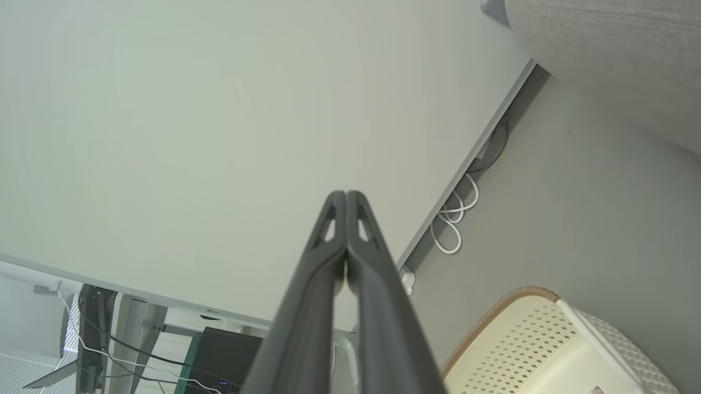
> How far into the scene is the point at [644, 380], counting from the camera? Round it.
About 12 inches.
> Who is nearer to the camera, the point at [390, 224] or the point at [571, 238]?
The point at [571, 238].
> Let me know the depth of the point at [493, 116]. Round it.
About 27 inches.
